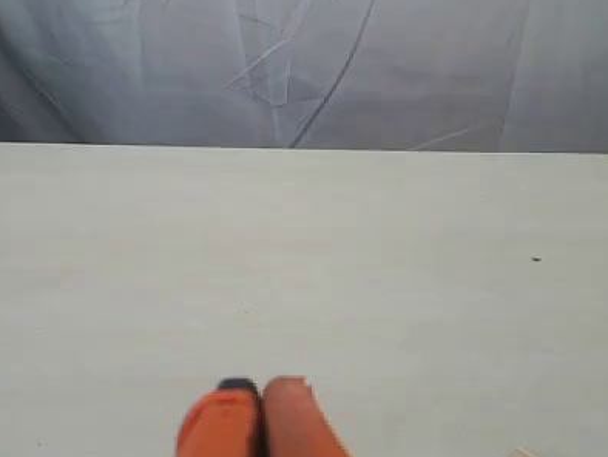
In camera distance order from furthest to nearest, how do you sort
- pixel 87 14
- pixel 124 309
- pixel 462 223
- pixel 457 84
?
1. pixel 457 84
2. pixel 87 14
3. pixel 462 223
4. pixel 124 309

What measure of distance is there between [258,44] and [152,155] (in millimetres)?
196

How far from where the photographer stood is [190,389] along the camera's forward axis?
16.00 inches

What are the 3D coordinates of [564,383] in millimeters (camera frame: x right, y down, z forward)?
(146, 87, 441)

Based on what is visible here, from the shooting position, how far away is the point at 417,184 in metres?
0.66

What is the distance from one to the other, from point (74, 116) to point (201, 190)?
13.37 inches

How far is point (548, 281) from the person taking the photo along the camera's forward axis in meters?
0.54

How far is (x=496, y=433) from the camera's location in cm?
40.1

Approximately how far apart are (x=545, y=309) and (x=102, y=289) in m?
0.29

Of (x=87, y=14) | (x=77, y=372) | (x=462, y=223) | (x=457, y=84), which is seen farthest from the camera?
(x=457, y=84)

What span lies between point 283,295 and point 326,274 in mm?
42

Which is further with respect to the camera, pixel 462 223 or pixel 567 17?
pixel 567 17

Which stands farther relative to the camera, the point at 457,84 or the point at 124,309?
the point at 457,84

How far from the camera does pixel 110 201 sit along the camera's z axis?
0.59m

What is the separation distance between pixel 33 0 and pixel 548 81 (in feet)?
1.82

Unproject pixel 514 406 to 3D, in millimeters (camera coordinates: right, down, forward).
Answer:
(113, 96, 420)

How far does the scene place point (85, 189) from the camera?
0.60 m

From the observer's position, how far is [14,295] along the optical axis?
0.47m

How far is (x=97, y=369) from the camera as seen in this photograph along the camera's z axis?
413 mm

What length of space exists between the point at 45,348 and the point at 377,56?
20.03 inches

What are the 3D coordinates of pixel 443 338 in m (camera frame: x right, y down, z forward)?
(0.084, 0.067, 0.468)

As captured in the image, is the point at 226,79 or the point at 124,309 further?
the point at 226,79

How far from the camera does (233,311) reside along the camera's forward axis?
1.555ft
